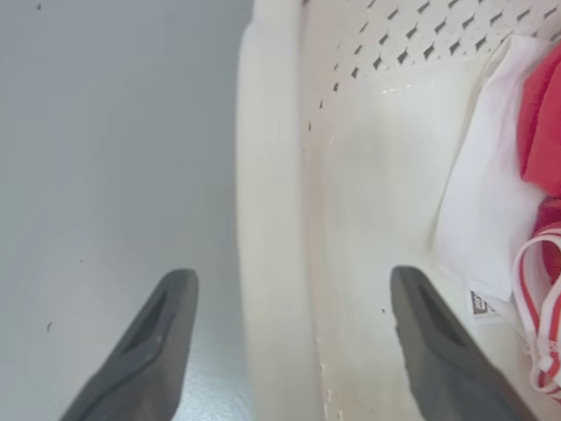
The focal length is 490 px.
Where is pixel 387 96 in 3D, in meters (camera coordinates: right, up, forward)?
(0.049, 0.053, 0.225)

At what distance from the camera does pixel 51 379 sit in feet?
0.766

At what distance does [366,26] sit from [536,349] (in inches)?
6.29

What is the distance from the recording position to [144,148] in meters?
0.232

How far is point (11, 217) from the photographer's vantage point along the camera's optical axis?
0.231 metres

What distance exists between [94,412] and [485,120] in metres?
0.205

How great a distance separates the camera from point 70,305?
23.3 centimetres

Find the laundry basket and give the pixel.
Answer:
(270, 164)

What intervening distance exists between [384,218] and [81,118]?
0.149 meters

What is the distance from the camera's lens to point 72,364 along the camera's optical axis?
0.233 m

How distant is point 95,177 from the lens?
0.232m

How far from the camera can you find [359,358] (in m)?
0.225

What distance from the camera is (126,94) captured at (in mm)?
231

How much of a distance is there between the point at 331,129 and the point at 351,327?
0.091 metres

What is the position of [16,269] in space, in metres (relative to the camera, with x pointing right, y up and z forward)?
(-0.123, -0.028, 0.232)
